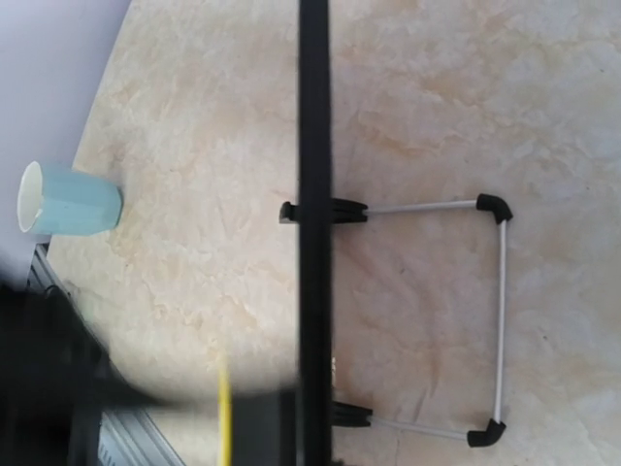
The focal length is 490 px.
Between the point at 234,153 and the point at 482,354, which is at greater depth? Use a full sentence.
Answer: Of the pair the point at 234,153 and the point at 482,354, the one farther out is the point at 234,153.
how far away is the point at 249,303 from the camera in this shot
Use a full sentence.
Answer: Measured from the camera, the point at 249,303 is 17.3 inches away.
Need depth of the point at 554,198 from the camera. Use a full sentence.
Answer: The depth of the point at 554,198 is 11.2 inches.
